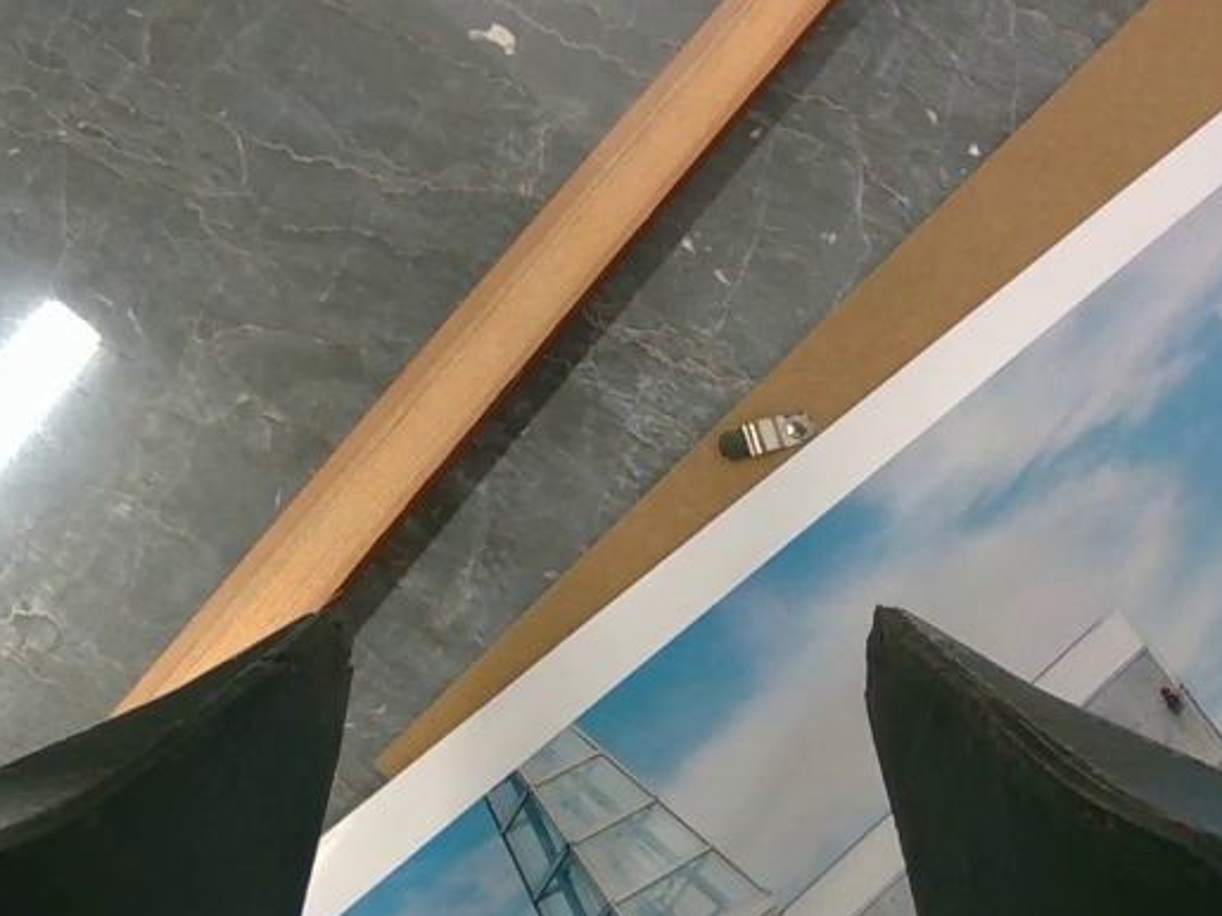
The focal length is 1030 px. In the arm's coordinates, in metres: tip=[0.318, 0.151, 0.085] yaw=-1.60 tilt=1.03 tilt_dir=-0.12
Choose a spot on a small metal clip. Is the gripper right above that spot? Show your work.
Small metal clip: at (767, 435)
Going straight down, the gripper lands at: (555, 641)
Offset right in the image ≈ 0.048 m
Offset up in the image ≈ 0.046 m
Image right, in the arm's axes = (cos(yaw), sin(yaw)) = (cos(-1.60), sin(-1.60)) = (-0.029, -1.000)
Image up, in the arm's axes = (-sin(yaw), cos(yaw)) = (1.000, -0.029)
Move = offset right × image right + offset up × image up = 0.048 × (-0.029, -1.000) + 0.046 × (1.000, -0.029) = (0.045, -0.049) m
New position = tip + move = (0.318, 0.151) + (0.045, -0.049) = (0.363, 0.102) m
Length of the move = √(0.045² + (-0.049)²) = 0.067 m
Lined up (within 0.02 m)? 0.067 ≥ 0.02, so no
